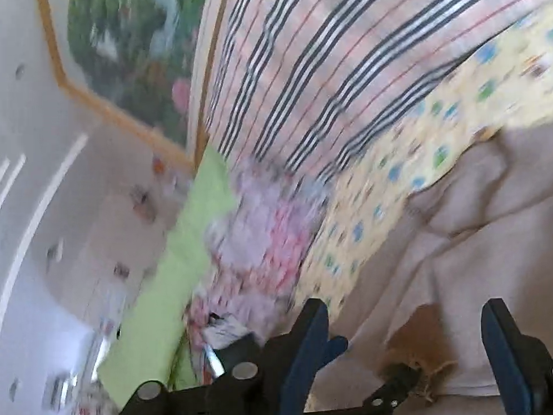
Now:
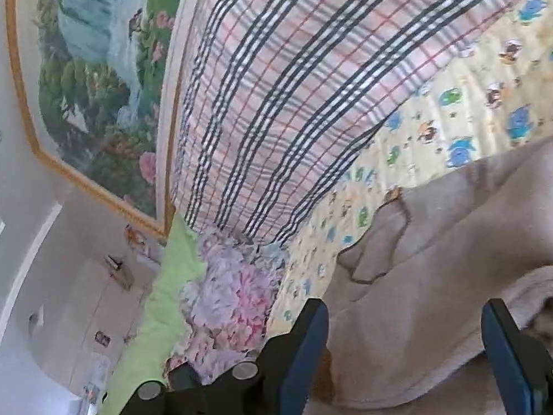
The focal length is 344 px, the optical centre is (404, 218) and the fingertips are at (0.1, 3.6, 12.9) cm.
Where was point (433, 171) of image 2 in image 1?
[540, 113]
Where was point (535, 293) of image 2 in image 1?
out of view
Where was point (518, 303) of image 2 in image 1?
out of view
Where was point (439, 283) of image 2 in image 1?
out of view
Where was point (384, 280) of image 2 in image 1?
[474, 235]
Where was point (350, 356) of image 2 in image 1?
[421, 323]
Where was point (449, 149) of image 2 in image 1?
out of view
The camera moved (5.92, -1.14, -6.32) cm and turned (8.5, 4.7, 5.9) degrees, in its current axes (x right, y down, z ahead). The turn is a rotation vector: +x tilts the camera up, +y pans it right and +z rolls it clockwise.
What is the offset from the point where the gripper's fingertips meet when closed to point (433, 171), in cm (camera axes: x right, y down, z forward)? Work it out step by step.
Same point in image 1: (540, 113)
Lens distortion: too large to triangulate
Estimated depth ≈ 36.5 cm
Right of the camera = (x - centre x) · depth / focal length = (433 - 404) · 36.5 / 344 = 3.1 cm
Down from the camera = (y - centre y) · depth / focal length = (171 - 218) · 36.5 / 344 = -5.0 cm
Offset = (right, down, depth) - fingertips = (3.1, -5.0, 36.5) - (0.1, 3.6, 12.9) = (3.0, -8.6, 23.6) cm
Between the fingers? no
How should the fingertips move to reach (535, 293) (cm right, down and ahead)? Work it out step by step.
Same point in image 1: out of view, so can't triangulate
Estimated depth ≈ 15.6 cm
Right of the camera ≈ 6.4 cm
Down from the camera ≈ 3.6 cm
Offset = (right, down, depth) - fingertips = (6.4, 3.6, 15.6) - (0.1, 3.6, 12.9) = (6.3, 0.0, 2.7) cm
Between the fingers? no
